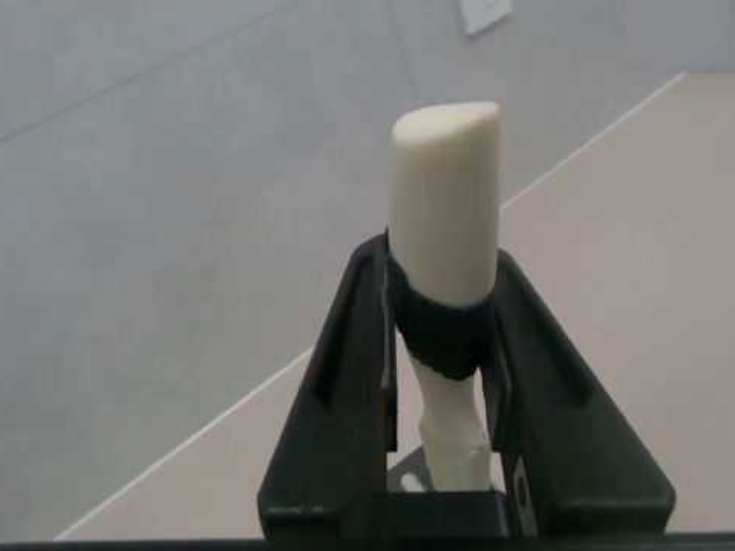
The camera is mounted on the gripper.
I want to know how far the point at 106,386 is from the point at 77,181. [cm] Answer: approximately 23.6 cm
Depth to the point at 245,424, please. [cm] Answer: approximately 66.4 cm
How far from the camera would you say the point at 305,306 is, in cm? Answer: approximately 69.3 cm
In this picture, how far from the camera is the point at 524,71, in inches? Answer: approximately 30.1 in
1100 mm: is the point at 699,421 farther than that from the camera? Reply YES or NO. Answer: NO
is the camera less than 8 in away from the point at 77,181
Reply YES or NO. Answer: NO
